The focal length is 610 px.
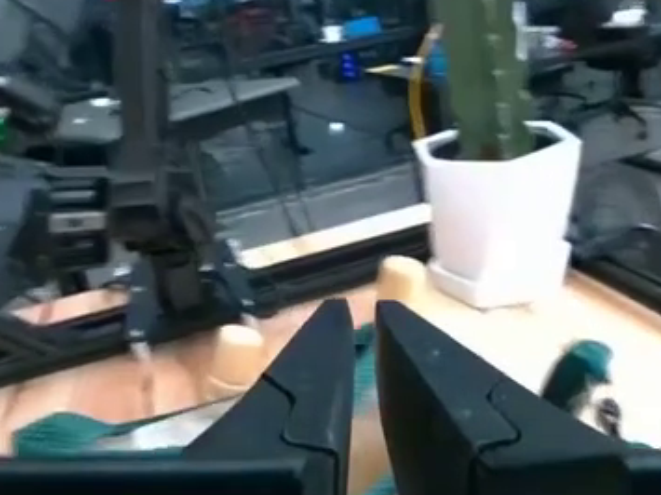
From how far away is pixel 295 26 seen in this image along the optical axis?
3589 millimetres

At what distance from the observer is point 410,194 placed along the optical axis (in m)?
3.392

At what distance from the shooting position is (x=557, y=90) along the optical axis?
12.658 feet

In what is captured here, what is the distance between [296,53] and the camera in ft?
11.783

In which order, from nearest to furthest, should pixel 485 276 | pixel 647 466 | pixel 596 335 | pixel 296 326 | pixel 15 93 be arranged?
pixel 647 466 < pixel 15 93 < pixel 596 335 < pixel 485 276 < pixel 296 326

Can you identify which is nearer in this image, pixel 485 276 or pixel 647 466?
pixel 647 466

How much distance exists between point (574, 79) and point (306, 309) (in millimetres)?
3906

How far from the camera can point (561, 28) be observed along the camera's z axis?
265.2 centimetres

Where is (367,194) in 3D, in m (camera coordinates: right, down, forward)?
(0.213, -0.312, 3.511)

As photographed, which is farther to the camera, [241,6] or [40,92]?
[241,6]

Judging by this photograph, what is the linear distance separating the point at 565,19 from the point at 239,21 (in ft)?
6.059

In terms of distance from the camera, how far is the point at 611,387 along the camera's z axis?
424 millimetres

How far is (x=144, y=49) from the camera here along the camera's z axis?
51.6 cm

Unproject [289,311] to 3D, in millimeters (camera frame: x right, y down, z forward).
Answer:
(-41, 63, 601)

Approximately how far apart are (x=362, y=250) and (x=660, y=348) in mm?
310

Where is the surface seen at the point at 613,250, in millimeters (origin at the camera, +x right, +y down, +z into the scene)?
(260, 2, 561)

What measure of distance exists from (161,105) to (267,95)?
66.3 cm

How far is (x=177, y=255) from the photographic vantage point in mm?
575

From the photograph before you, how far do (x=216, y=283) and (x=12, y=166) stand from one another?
0.315 metres

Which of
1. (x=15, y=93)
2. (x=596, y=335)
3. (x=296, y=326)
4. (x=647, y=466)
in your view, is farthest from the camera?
(x=296, y=326)

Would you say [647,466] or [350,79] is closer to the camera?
[647,466]

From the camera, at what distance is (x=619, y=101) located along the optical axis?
3.914 metres

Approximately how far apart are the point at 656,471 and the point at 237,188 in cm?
363.7
